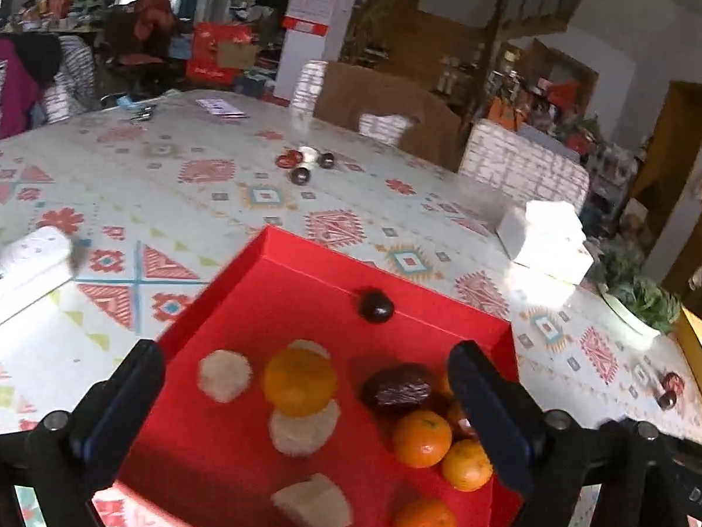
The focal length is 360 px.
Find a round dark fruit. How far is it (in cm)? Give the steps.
Pixel: (375, 304)
Edges: (358, 306), (394, 306)
Size in pixels = 394 - 358 = 36 px
True size ≈ 2.8 cm
Distance from the camera = focal length * true size / size in pixels = 360 * 2.8 / 36 = 28.0 cm
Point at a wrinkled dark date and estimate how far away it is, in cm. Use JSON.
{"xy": [396, 388], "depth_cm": 20.3}
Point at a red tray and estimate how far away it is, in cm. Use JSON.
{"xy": [286, 250], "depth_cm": 30.6}
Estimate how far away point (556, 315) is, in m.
0.357
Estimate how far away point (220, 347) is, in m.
0.226
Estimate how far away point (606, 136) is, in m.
3.293
